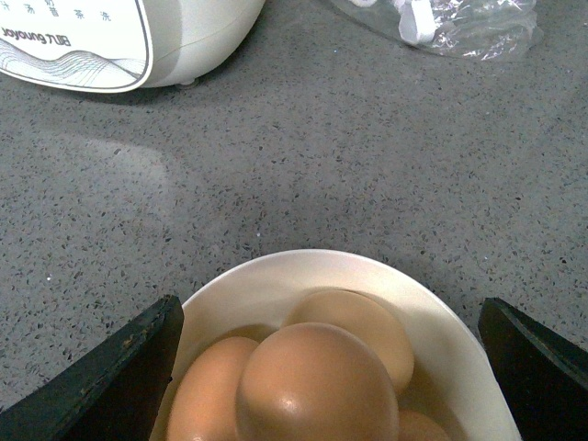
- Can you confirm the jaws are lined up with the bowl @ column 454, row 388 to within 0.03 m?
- No.
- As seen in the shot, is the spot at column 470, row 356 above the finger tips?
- No.
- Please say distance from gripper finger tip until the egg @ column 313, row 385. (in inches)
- ~1.0 in.
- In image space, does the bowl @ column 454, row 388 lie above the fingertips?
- No.
